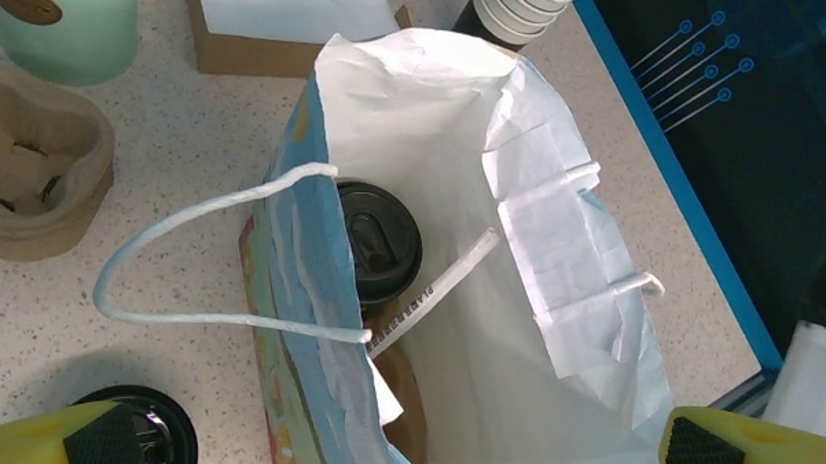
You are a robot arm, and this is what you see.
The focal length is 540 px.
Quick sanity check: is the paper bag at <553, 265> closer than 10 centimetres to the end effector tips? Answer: Nope
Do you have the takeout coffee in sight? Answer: Yep
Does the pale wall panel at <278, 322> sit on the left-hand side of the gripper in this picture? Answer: Pale wall panel not found
